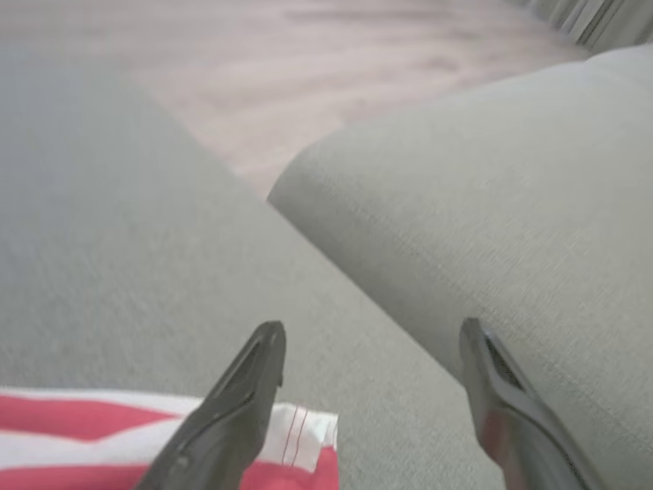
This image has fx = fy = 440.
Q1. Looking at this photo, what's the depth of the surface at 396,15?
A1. 213.4 cm

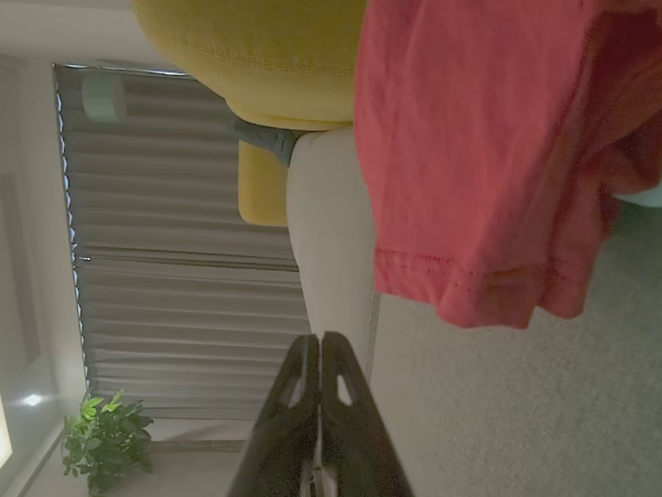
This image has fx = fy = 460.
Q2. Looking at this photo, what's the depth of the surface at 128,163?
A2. 372.1 cm

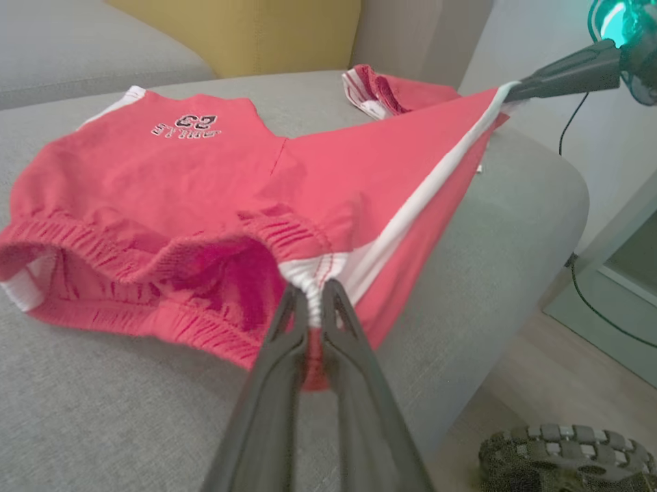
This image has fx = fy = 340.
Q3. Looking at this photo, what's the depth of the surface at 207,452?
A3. 15.1 cm

